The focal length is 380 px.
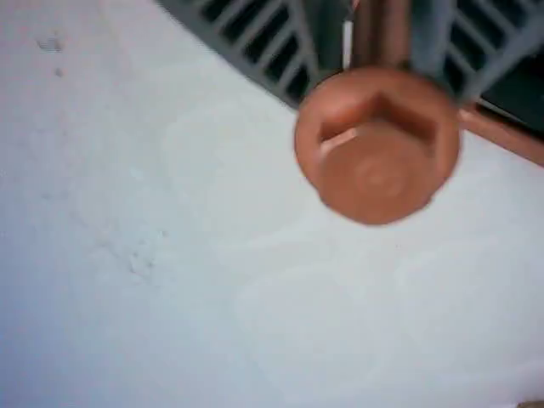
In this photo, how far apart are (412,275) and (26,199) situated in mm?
281

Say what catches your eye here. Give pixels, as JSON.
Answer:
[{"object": "held bolt", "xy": [379, 144]}]

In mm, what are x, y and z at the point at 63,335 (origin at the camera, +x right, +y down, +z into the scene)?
(-126, 79, 233)

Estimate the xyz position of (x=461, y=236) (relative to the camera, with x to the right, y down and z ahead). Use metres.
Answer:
(0.146, 0.025, 0.297)

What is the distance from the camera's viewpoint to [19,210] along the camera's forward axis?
0.26 m

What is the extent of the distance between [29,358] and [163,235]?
0.346 ft

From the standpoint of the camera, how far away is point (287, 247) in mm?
284

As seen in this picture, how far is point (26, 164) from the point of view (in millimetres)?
270

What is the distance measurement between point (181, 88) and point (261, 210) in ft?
0.36

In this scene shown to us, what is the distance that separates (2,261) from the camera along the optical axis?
0.797 ft

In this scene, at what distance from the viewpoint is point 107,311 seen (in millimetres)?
243

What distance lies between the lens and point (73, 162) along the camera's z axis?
278 millimetres

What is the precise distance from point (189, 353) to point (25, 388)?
3.66 inches

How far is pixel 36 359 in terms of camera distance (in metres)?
0.23

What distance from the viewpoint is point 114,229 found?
26.5 cm
